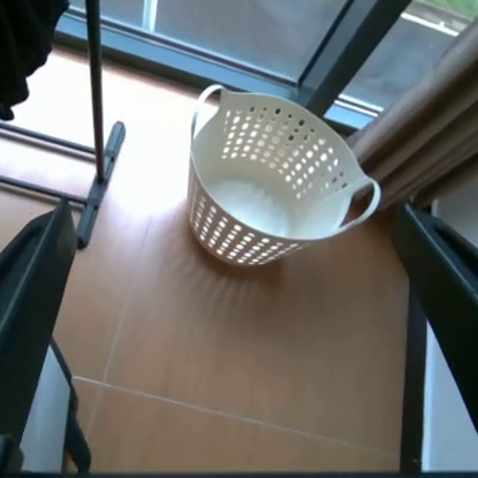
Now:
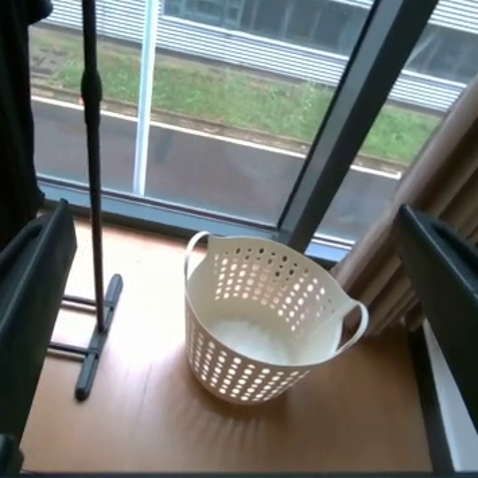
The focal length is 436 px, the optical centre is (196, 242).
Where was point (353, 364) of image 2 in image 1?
[353, 236]
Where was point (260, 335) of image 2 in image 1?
[264, 199]
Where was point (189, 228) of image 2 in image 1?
[201, 75]
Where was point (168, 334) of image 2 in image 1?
[170, 188]
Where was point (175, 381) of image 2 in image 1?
[174, 237]
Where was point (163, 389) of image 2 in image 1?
[162, 243]
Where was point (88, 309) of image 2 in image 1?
[87, 157]
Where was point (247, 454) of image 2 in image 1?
[237, 310]
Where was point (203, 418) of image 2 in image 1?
[199, 274]
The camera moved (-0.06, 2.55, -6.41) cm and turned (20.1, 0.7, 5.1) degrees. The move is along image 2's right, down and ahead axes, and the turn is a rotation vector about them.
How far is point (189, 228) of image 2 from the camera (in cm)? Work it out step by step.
Same point in image 1: (201, 75)
Lens distortion: small
Corrected for the turn = (201, 75) rotated by (-20.1, -0.7, -5.1) degrees = (188, 236)
Shift in y = 236 − 228 = 8 px, too small to triangulate
Estimated depth ≈ 155.0 cm
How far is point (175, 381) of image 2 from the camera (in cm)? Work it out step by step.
Same point in image 1: (174, 237)
Lens distortion: small
Corrected for the turn = (174, 237) rotated by (-20.1, -0.7, -5.1) degrees = (174, 398)
Shift in y = 398 − 381 = 17 px
Pixels from centre = 398 − 242 = 156 px
Depth = (focal length × move down − pixels from centre × move ahead) ÷ shift = (436 × 2.55 − 156 × (-6.41)) ÷ 17 = (1111.8 − (-999.96)) ÷ 17 = 2111.76 ÷ 17 = 124.2 cm
